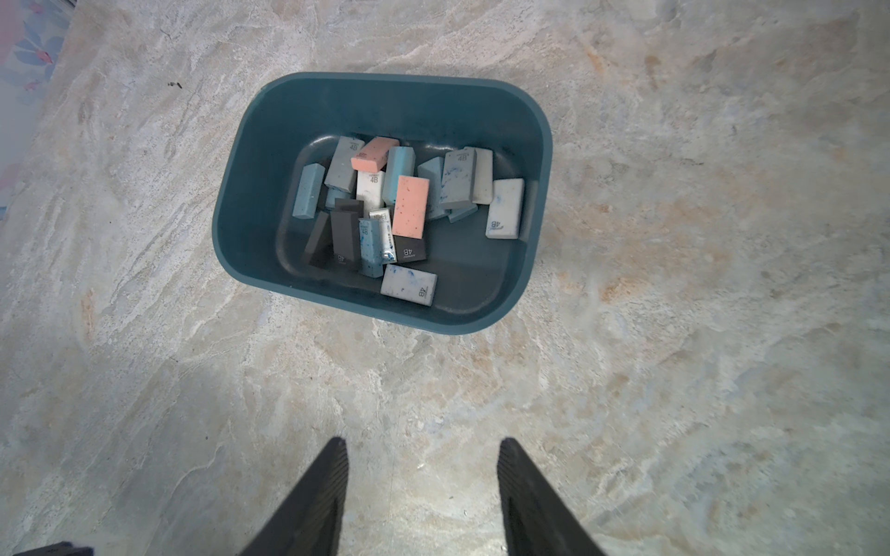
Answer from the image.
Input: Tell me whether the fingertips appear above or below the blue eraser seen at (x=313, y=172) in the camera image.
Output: below
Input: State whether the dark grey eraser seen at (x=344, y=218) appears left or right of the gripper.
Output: left
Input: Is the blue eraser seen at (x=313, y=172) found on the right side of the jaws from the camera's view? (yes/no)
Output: no
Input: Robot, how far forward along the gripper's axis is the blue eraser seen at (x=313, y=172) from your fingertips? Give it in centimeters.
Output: around 21.9 centimeters
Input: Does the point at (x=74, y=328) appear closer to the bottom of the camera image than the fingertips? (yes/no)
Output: no
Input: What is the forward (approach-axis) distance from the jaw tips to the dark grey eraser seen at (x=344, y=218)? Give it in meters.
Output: around 0.183 meters
